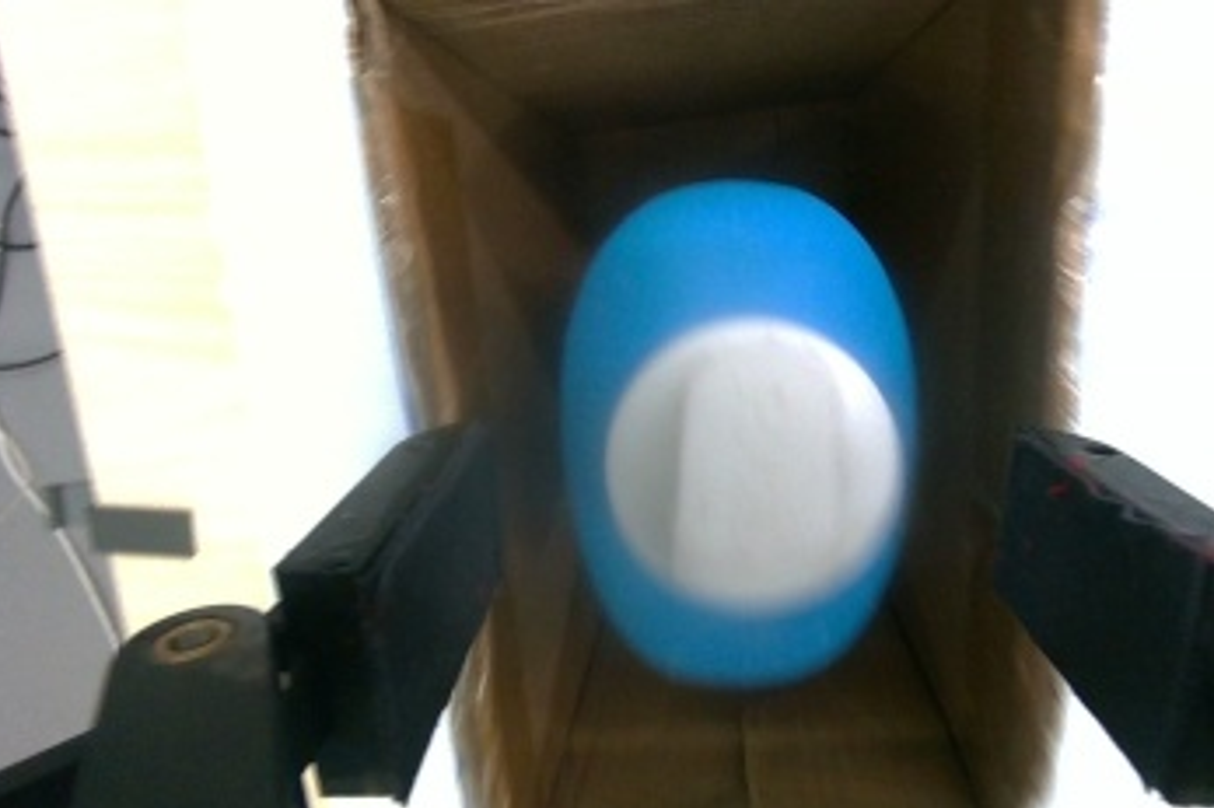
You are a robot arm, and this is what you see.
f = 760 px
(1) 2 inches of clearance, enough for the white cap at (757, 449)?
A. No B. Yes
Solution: B. Yes
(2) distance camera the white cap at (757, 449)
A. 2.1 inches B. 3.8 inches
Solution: B. 3.8 inches
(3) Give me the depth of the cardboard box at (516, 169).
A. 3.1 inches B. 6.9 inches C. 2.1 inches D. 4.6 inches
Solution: B. 6.9 inches
